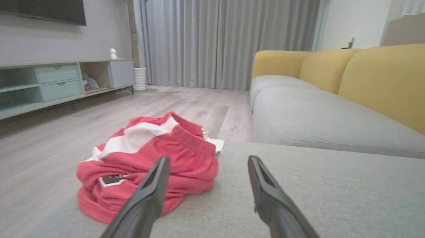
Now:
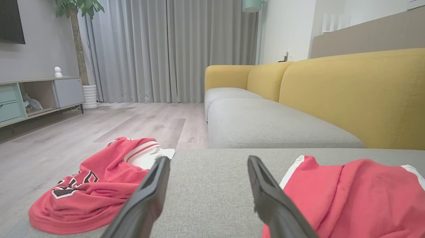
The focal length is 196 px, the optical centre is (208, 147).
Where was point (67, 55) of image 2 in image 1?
[122, 38]
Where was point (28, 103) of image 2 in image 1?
[87, 81]
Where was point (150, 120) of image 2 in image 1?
[194, 106]
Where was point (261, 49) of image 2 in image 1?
[320, 34]
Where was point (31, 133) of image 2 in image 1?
[88, 110]
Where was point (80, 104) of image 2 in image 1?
[131, 86]
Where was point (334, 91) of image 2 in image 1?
[415, 86]
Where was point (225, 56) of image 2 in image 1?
[278, 40]
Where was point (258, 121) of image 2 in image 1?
[316, 115]
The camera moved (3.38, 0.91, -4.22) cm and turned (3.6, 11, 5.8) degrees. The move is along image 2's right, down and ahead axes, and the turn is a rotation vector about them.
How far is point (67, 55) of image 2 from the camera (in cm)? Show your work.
Match in image 1: (122, 38)
Lens distortion: small
With the camera's turn undone = (122, 38) rotated by (-3.6, -11, -5.8) degrees = (65, 54)
Disparity in x = 65 - 67 = -2 px, too small to triangulate
Estimated depth ≈ 284.8 cm
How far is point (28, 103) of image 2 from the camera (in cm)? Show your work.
Match in image 1: (87, 81)
Lens distortion: too large to triangulate
Estimated depth ≈ 200.3 cm
